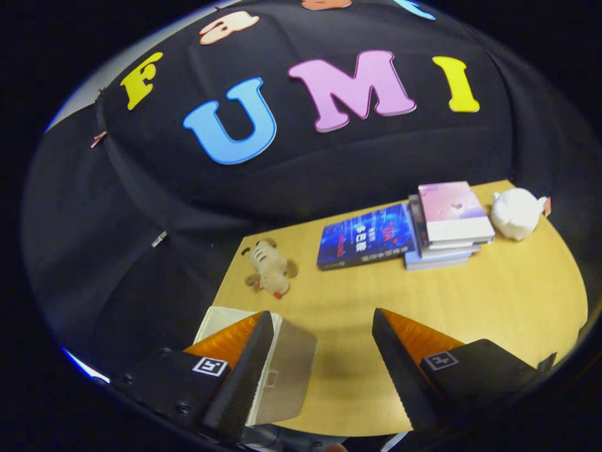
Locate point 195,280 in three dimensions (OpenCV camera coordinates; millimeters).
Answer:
(-550, 313, 931)

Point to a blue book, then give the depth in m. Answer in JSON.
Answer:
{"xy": [365, 237], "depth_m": 0.542}

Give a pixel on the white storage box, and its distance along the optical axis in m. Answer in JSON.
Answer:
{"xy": [285, 370], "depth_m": 0.274}

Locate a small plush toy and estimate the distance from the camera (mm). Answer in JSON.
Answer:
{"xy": [271, 269], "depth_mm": 604}

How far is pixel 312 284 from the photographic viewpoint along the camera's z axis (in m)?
0.56

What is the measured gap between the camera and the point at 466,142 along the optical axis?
511 mm

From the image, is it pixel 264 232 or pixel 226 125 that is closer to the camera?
pixel 226 125

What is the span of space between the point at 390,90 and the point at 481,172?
20.61 inches

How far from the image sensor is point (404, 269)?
1.476 feet

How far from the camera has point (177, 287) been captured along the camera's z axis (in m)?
0.84

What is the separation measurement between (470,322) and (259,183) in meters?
0.84

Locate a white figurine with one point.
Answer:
(516, 214)

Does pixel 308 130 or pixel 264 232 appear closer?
pixel 308 130

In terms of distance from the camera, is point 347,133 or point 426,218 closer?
point 426,218

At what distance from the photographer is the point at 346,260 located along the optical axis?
1.727 ft

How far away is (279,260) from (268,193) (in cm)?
33.9

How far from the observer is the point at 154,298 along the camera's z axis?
0.72 m

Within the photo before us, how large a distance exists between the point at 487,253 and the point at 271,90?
825mm

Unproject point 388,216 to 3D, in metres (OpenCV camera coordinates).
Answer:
(0.252, -0.032, 0.558)

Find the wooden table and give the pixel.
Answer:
(511, 301)

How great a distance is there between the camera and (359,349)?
1.116 feet

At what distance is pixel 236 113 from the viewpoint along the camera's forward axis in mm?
586
